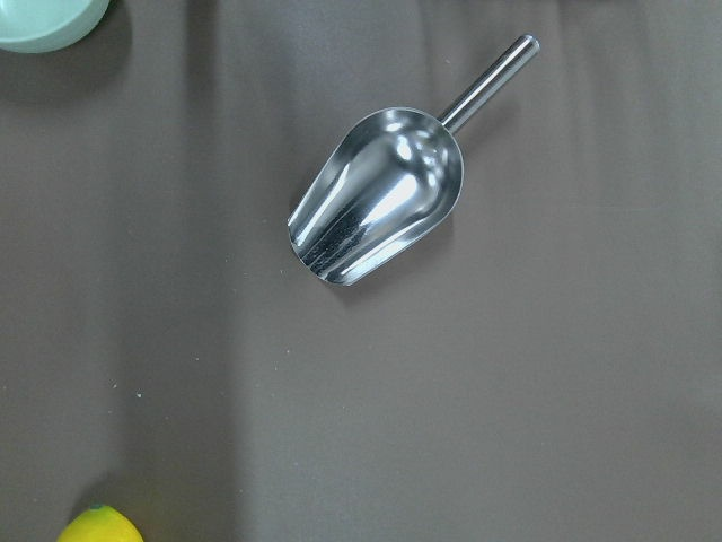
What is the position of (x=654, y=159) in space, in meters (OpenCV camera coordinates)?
(0.248, -0.093, 0.442)

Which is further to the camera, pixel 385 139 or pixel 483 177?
pixel 483 177

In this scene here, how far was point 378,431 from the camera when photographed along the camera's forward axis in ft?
1.342

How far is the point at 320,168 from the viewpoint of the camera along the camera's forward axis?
42.1cm

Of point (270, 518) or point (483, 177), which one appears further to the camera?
point (483, 177)

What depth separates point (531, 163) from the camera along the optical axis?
0.434m

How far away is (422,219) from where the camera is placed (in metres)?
0.392

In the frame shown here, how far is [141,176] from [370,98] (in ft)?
0.634

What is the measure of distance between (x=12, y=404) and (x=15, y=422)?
14 mm

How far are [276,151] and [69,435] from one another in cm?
26.8

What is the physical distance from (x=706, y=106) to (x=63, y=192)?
538 millimetres

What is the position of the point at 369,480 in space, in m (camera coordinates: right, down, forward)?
(0.005, 0.164, 0.406)

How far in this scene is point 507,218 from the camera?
429 mm

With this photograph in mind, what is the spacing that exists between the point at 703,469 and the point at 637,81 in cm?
32.8

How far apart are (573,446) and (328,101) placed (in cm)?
34.2

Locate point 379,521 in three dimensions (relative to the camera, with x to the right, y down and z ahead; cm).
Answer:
(1.3, 19.5, 40.4)

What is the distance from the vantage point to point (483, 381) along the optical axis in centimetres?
41.8

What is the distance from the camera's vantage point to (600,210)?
435mm

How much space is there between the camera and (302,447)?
0.404 m

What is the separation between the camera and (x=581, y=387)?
42.3 cm
